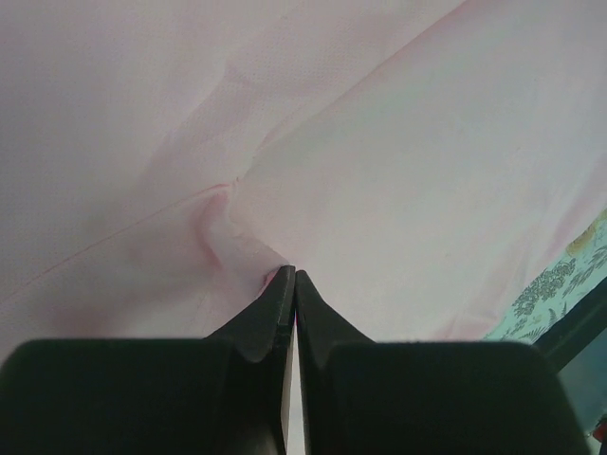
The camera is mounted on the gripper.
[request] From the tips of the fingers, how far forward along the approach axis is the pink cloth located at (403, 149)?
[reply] 7.3 cm
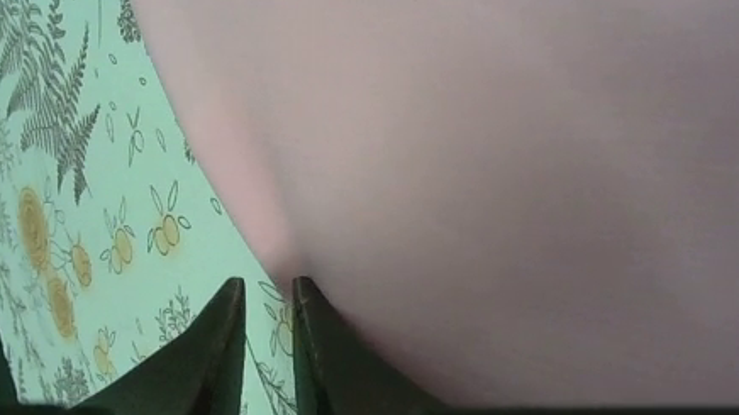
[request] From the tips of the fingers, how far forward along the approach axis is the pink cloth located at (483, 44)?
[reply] 0.7 cm
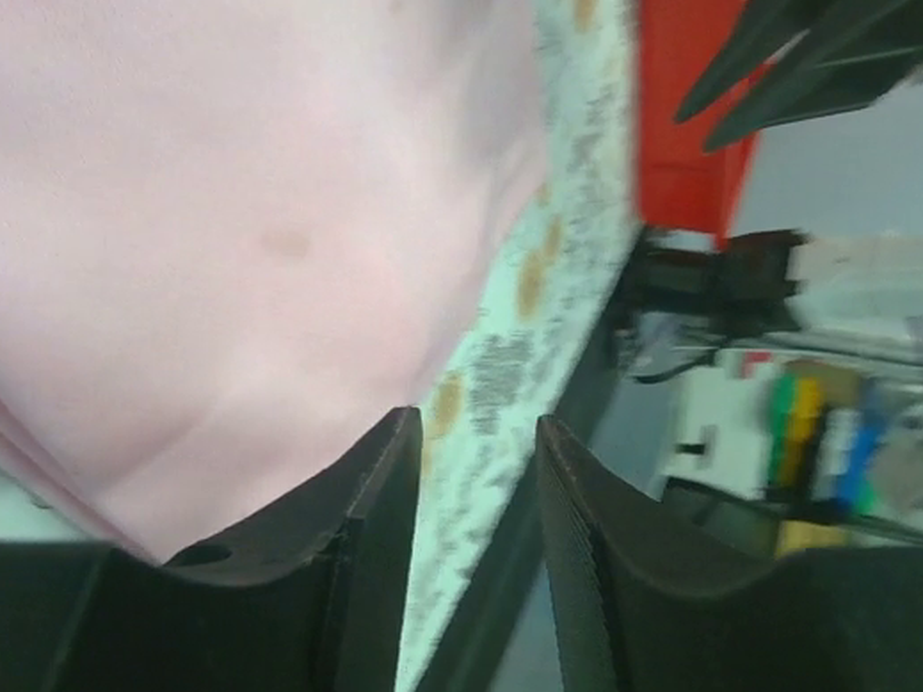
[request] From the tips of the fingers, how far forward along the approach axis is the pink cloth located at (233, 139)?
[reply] 7.0 cm
